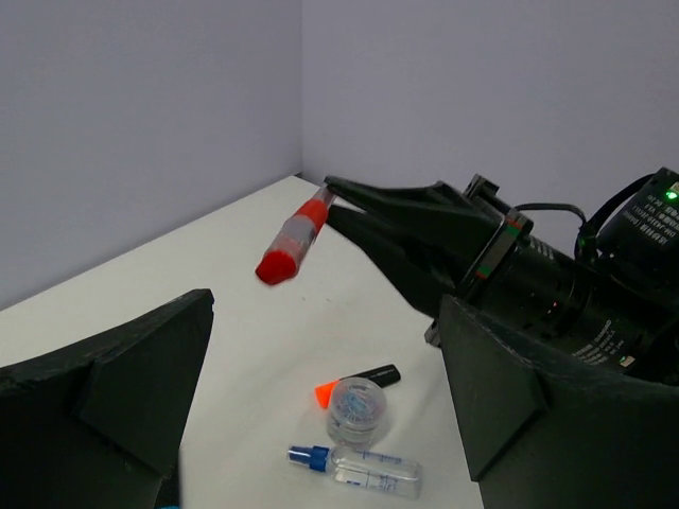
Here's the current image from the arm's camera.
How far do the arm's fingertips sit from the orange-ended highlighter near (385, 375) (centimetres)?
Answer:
37.9 cm
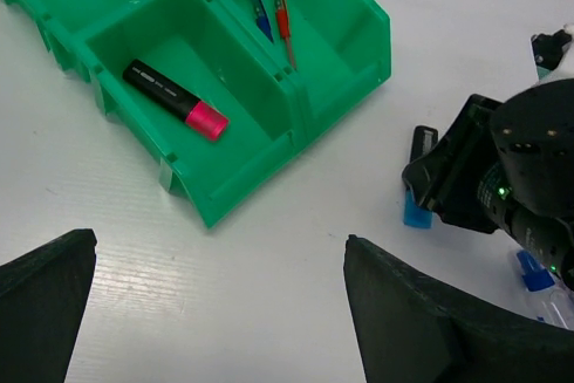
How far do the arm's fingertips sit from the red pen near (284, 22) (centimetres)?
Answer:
37.5 cm
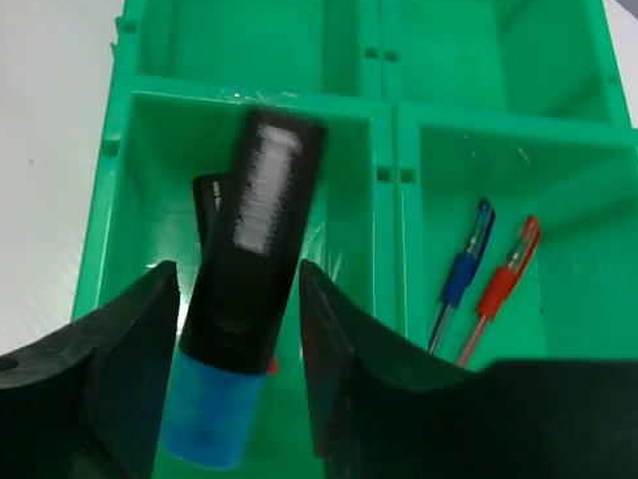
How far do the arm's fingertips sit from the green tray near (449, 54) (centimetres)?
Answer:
25.8 cm
